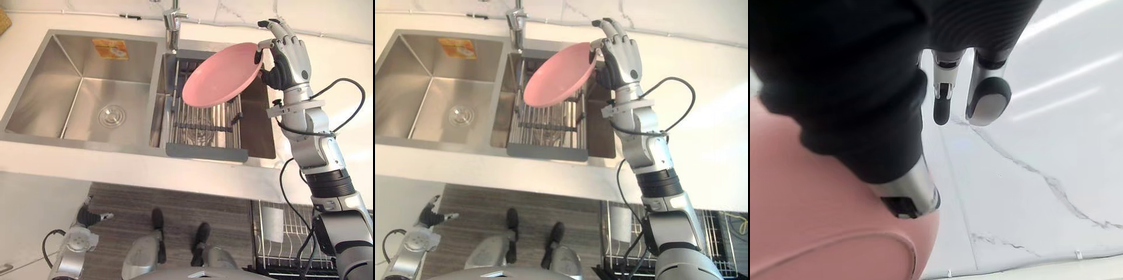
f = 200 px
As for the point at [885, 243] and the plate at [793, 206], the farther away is the point at [885, 243].
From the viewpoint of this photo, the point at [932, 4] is 5.3 cm away.
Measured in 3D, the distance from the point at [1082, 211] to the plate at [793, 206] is 40.2 cm.
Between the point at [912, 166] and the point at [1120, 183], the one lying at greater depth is the point at [1120, 183].
